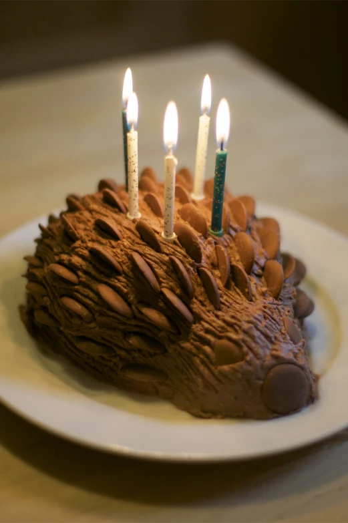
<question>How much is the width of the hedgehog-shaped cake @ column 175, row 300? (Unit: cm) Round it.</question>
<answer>18 cm wide.</answer>
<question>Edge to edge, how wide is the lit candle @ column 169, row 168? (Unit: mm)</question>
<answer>7 mm or so.</answer>
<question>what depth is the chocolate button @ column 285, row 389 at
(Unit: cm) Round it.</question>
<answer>Depth: 53 cm.</answer>
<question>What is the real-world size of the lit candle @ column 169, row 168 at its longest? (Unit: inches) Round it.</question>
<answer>It comes to about 3 in.</answer>
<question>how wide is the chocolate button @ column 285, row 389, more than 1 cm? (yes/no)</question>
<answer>Yes</answer>
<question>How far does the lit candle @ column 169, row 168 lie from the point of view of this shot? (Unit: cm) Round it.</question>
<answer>Approximately 54 cm.</answer>
